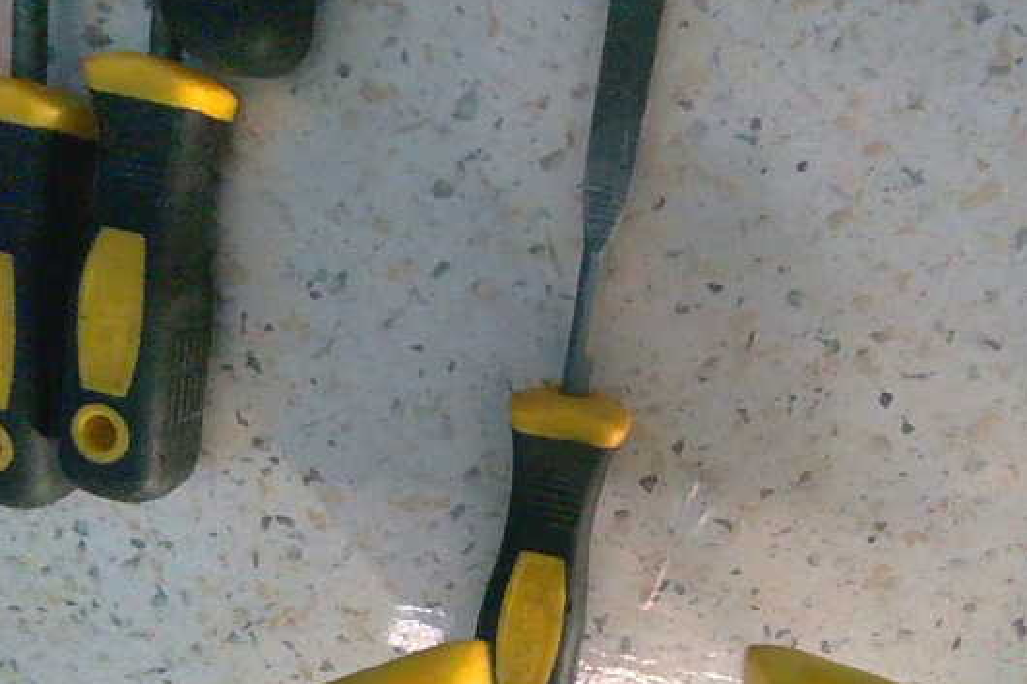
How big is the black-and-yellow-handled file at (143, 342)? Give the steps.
Real size ≈ 5.9 cm
Edges: (133, 501), (163, 58)
Size in the image = sqrt((163 - 133)^2 + (501 - 58)^2) = 444 px
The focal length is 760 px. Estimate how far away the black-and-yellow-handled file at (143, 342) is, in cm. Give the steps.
Distance from the camera = focal length * real size / size in the image = 760 * 5.9 / 444 = 10.1 cm
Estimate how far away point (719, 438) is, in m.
0.112
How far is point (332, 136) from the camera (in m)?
0.106
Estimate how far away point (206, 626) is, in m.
0.126
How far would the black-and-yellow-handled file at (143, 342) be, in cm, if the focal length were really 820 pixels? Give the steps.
Distance from the camera = focal length * real size / size in the image = 820 * 5.9 / 444 = 10.9 cm
